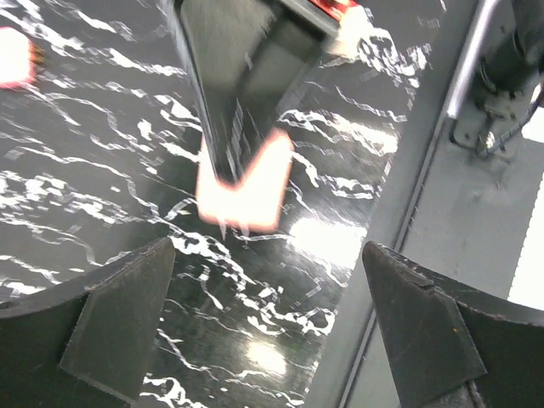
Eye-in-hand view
Query: Along the approach direction, how far must the gripper still advance to reach the plug located at <246, 187>?
Result: 1.2 inches.
Query: Lateral offset direction of the plug located at <246, 187> relative to the TCP: left or right?
Result: Left.
